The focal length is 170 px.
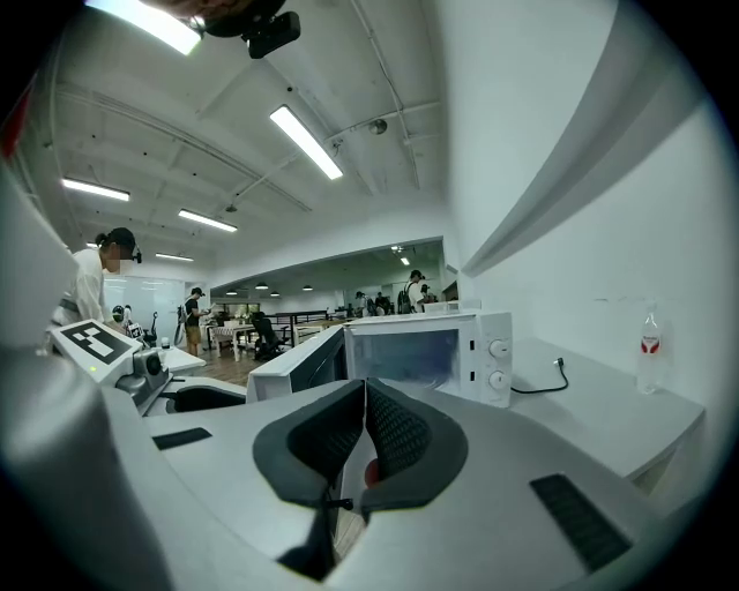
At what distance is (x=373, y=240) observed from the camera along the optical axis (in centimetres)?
311.8

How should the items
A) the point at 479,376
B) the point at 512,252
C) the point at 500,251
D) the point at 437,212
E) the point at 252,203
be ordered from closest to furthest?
the point at 479,376 → the point at 512,252 → the point at 500,251 → the point at 437,212 → the point at 252,203

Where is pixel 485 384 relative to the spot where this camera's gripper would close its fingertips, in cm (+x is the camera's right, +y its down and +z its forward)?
(28.2, 16.6, 23.2)

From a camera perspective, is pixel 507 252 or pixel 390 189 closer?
pixel 507 252

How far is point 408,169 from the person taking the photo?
2476 mm

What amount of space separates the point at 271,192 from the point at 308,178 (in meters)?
0.890

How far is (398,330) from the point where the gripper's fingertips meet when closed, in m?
0.335

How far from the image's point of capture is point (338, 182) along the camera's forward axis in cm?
284.4

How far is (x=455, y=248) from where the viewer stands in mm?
2589

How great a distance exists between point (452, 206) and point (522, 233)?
1.641m

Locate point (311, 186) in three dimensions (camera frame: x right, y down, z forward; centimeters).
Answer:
(-106.5, -195.8, 285.7)

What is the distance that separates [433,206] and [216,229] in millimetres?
5435

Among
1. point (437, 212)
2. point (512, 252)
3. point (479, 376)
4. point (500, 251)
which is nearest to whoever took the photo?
point (479, 376)

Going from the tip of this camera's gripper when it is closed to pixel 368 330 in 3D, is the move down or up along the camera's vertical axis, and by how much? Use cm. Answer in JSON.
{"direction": "down", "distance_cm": 4.7}

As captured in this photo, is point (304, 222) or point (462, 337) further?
point (304, 222)

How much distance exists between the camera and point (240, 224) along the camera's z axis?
3.883 metres

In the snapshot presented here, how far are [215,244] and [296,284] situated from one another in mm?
3580

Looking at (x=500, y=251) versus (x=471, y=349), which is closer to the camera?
(x=471, y=349)

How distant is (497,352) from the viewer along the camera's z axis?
1.062 ft

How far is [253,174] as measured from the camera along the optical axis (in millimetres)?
2238

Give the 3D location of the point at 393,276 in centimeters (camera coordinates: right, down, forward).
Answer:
(67.1, -43.5, 476.3)

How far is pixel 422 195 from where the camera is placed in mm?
2794

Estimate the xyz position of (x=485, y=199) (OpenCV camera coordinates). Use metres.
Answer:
(0.839, -0.670, 1.031)

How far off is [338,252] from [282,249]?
1.582 m

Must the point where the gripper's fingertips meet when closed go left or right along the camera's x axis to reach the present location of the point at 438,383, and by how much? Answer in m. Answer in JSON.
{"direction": "right", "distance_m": 0.215}

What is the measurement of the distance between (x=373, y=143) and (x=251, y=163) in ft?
6.196

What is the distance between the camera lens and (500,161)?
26.50 inches
